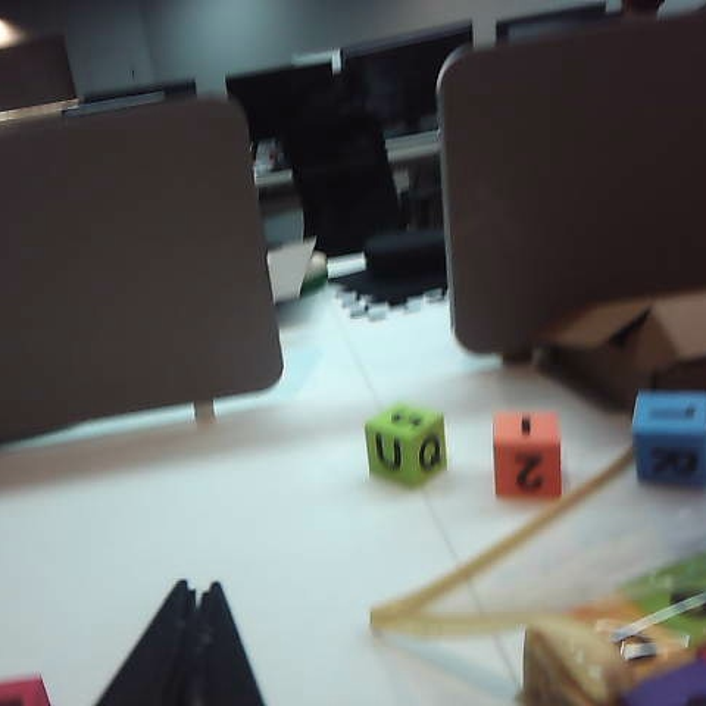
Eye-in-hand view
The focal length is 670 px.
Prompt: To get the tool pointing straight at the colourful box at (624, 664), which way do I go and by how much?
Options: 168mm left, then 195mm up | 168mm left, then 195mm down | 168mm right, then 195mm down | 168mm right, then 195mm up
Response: 168mm right, then 195mm down

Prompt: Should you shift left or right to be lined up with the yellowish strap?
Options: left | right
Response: right

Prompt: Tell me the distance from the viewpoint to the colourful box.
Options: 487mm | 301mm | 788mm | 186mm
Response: 301mm

